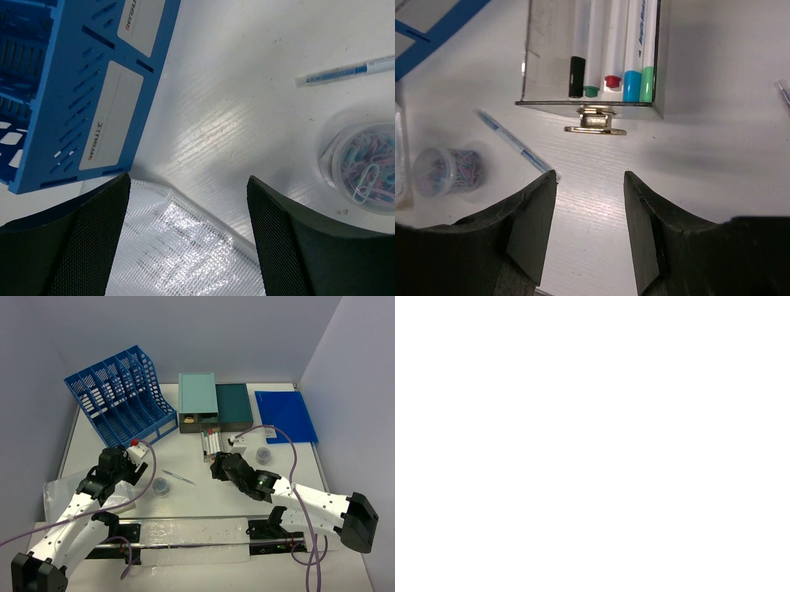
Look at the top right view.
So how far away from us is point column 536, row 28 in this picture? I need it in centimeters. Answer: 15.4 cm
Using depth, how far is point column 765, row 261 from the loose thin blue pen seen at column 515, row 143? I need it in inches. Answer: 11.8 in
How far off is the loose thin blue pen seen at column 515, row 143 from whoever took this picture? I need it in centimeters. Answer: 30.1 cm
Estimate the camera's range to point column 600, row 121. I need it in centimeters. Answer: 14.9 cm
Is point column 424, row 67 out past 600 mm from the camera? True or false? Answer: false
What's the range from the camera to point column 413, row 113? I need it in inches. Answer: 14.8 in
